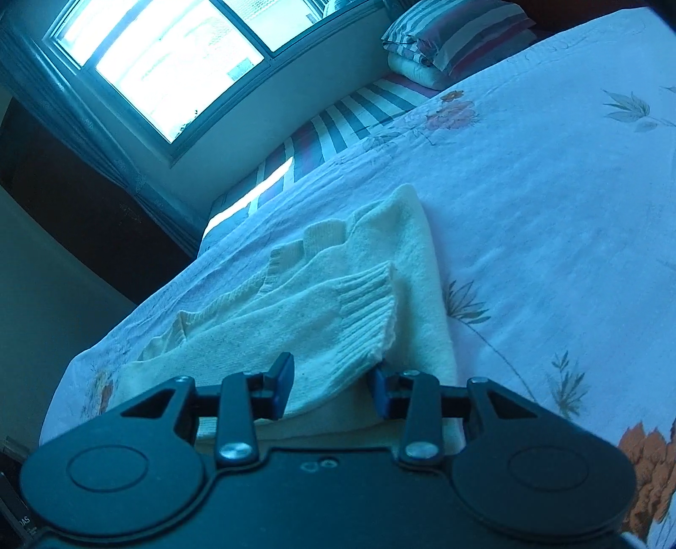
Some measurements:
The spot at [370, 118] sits 1.183 meters from the camera.
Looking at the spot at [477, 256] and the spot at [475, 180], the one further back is the spot at [475, 180].
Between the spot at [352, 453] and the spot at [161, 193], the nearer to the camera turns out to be the spot at [352, 453].
